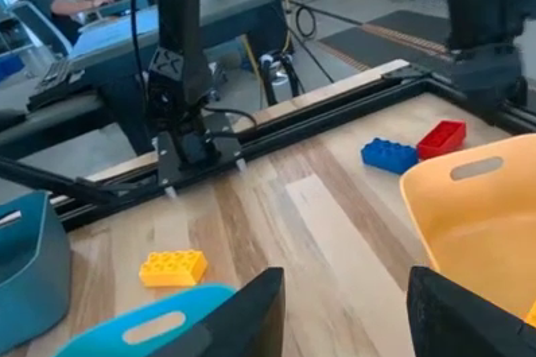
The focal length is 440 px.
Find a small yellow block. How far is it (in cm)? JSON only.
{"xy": [173, 268], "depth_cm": 44.6}
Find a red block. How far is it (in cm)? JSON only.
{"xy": [442, 142], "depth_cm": 52.0}
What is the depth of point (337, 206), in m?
0.495
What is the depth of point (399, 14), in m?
4.230
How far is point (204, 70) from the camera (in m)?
0.570
